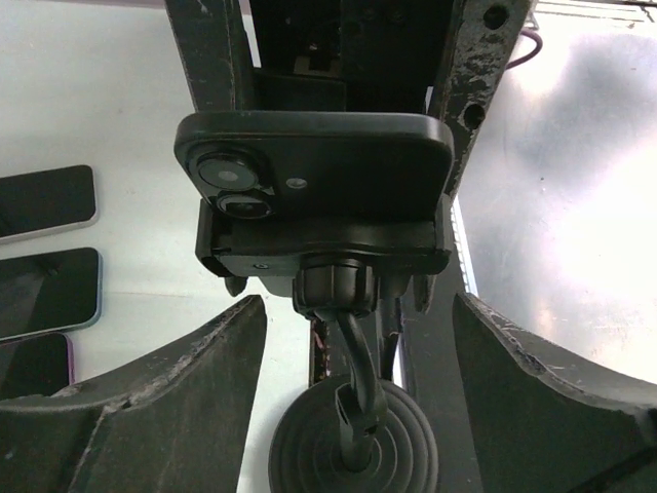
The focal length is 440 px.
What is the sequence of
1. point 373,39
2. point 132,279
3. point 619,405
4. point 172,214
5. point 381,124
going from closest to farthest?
point 619,405 → point 381,124 → point 373,39 → point 132,279 → point 172,214

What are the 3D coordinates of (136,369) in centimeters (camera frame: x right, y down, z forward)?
(-3.7, 2.4, 8.7)

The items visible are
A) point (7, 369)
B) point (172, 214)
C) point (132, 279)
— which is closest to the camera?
point (7, 369)

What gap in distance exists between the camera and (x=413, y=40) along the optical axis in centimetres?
16.1

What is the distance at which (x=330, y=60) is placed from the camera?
18.3 centimetres

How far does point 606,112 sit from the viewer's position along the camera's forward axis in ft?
1.72

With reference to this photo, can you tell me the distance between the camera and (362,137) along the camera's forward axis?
4.08 inches

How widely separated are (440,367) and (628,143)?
0.38 meters

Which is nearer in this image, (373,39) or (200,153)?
(200,153)

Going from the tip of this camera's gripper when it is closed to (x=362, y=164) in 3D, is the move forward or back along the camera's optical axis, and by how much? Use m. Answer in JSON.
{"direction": "back", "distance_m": 0.037}

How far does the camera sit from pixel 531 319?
1.172ft

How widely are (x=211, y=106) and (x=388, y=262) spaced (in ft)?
0.29

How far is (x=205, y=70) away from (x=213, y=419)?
116 millimetres

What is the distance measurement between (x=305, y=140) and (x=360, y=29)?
0.259 feet

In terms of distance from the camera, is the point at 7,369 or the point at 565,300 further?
the point at 565,300

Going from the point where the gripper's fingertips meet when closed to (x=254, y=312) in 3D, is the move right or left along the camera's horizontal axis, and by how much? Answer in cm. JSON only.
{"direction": "left", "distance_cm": 3.1}

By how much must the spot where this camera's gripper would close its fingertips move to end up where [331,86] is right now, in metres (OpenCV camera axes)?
(-0.008, -0.084, 0.033)

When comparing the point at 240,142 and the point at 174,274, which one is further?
the point at 174,274

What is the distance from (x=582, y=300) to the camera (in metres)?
0.37

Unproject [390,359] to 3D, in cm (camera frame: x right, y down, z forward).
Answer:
(4.8, 8.6, 33.3)

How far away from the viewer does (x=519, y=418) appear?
84 millimetres

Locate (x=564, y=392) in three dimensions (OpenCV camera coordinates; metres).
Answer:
(0.036, 0.023, 0.065)

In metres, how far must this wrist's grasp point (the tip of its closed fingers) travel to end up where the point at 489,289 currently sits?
0.26

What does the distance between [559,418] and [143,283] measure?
353mm

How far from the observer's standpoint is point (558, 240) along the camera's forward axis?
1.332 feet

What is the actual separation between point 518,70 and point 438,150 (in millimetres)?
551

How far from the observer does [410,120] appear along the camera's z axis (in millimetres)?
105
